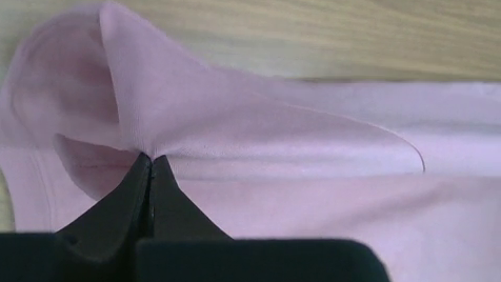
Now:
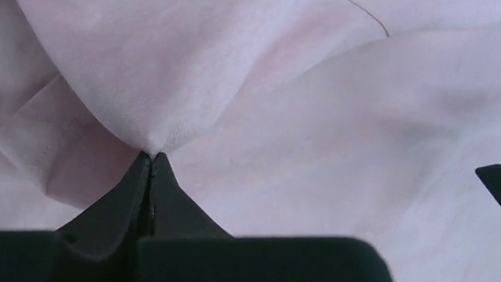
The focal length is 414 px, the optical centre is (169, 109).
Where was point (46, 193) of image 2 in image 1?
out of view
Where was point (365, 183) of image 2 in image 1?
hidden
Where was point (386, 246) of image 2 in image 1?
out of view
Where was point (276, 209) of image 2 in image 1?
out of view
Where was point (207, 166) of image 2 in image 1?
hidden
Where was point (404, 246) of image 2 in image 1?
out of view
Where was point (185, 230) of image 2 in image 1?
on the gripper
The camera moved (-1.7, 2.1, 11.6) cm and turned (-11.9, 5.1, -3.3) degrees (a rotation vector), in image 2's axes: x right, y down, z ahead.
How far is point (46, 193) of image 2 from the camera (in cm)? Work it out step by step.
Match in image 1: out of view, so can't triangulate
Depth by eye ≈ 19.5 cm
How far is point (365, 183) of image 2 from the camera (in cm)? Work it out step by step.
Match in image 1: hidden, so can't triangulate
Depth by eye ≈ 28.5 cm
